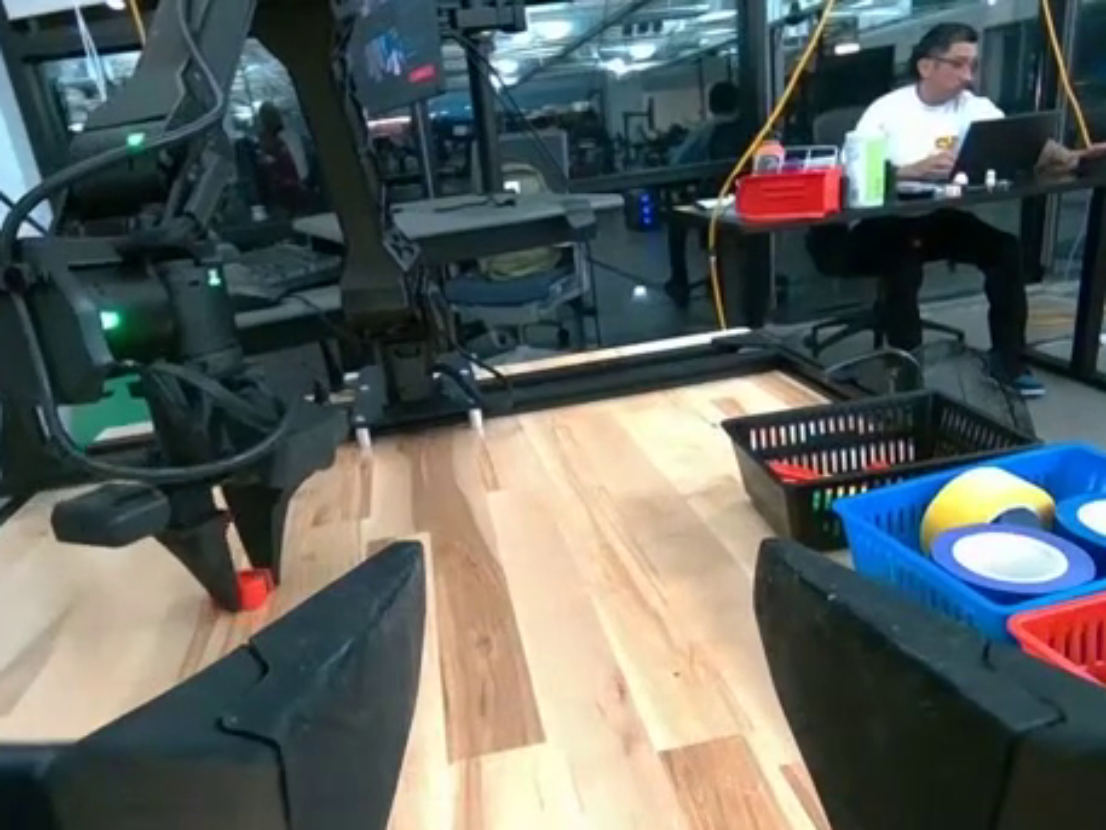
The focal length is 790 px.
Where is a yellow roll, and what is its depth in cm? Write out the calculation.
Location: (988, 497)
Endpoints: (926, 514), (1042, 491)
Size in pixels = √((1042 - 926)² + (514 - 491)²) = 118 px
Real size ≈ 5.5 cm
Distance = focal length · real size / size in pixels = 790 · 5.5 / 118 = 36.8 cm
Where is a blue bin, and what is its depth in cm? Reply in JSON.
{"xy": [1075, 470], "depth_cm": 41.6}
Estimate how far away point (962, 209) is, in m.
2.539
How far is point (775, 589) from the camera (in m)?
0.098
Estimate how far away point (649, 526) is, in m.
0.519
